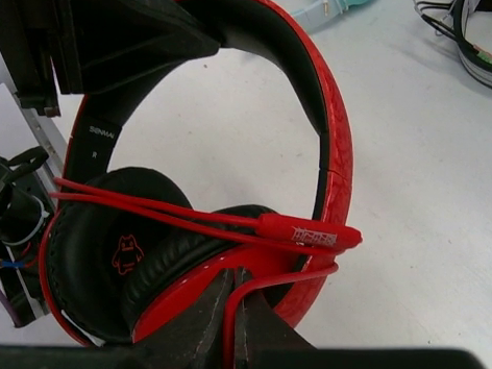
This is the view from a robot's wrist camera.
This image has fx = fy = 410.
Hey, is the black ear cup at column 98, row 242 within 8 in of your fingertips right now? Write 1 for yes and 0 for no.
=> 1
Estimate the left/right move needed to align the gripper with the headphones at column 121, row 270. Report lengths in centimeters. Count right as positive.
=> -6
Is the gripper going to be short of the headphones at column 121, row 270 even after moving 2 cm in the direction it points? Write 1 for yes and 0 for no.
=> 1
